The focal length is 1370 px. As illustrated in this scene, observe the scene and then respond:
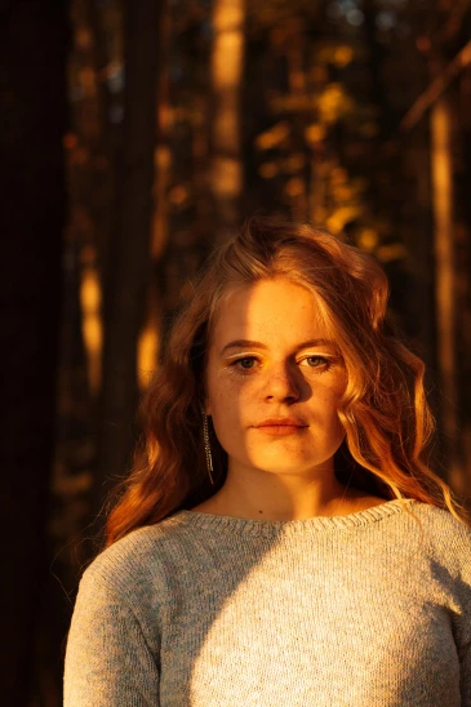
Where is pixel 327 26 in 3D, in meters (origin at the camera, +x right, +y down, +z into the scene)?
(1.12, -4.00, 16.86)

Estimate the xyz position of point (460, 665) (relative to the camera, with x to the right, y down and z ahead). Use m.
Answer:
(0.46, 0.64, 2.80)

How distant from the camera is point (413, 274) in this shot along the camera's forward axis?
21.6 metres

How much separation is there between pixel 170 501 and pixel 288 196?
548 inches

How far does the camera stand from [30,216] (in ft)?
19.9

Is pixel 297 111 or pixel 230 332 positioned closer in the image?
pixel 230 332

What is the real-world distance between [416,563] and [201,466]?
55 cm

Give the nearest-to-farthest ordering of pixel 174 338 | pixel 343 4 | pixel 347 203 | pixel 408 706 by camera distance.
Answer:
1. pixel 408 706
2. pixel 174 338
3. pixel 347 203
4. pixel 343 4

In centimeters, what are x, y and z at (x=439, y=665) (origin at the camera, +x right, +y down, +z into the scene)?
(40, 61, 268)

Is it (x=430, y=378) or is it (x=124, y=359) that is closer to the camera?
(x=430, y=378)

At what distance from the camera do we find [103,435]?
7.87 metres

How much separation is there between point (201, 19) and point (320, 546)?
13133 millimetres

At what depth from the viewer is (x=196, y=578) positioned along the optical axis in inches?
108

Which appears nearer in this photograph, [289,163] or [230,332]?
[230,332]

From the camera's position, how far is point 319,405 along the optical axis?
2.86 metres

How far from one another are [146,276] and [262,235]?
5.02m

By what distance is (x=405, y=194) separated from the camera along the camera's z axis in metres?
19.4

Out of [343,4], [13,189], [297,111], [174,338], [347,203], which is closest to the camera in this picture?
[174,338]

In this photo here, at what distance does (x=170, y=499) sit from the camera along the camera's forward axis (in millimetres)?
3004

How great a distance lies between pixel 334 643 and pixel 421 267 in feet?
52.3

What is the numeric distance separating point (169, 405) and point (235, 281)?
13.1 inches

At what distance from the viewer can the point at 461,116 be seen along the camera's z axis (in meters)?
14.7

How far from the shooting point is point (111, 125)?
15.5 meters
